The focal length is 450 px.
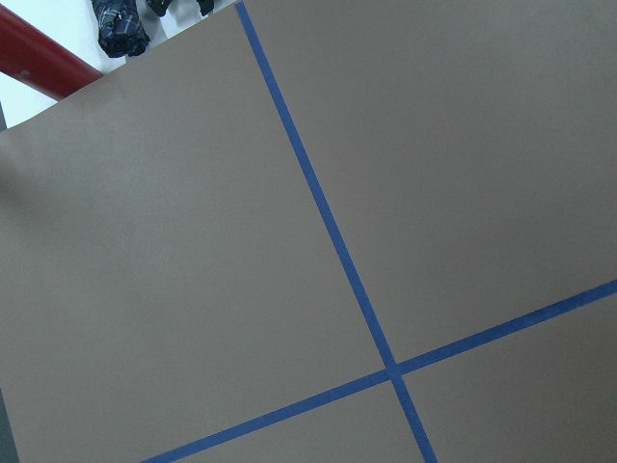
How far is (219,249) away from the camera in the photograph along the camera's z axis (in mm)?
443

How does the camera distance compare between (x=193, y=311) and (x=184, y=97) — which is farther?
(x=184, y=97)

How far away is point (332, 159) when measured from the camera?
0.427 m

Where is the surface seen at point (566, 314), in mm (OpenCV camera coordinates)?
(210, 66, 365)

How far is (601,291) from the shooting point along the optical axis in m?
0.361

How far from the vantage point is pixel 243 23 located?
1.525 ft

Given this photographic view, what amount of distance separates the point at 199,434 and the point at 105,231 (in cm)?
22.8

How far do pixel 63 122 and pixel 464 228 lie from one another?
0.443 m

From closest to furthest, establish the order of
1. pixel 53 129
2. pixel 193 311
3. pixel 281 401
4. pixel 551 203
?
pixel 551 203 → pixel 281 401 → pixel 193 311 → pixel 53 129

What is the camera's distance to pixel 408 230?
0.402m

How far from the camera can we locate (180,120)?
0.469 m

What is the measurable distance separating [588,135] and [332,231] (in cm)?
23.3

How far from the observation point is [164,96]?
0.477 metres

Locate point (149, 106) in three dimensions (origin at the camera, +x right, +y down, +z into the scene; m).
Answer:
(-0.170, -0.137, 0.480)

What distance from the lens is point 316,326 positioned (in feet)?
1.350

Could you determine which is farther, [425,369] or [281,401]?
[281,401]

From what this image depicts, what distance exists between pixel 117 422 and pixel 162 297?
0.434ft

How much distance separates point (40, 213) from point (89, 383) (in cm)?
19.4

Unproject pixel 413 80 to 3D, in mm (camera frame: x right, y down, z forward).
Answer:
(97, -143, 417)

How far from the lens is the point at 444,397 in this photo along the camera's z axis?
379 millimetres

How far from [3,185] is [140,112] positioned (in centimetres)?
18.8

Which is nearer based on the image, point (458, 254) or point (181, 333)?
point (458, 254)

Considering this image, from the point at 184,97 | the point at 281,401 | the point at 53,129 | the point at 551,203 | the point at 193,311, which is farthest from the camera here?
the point at 53,129
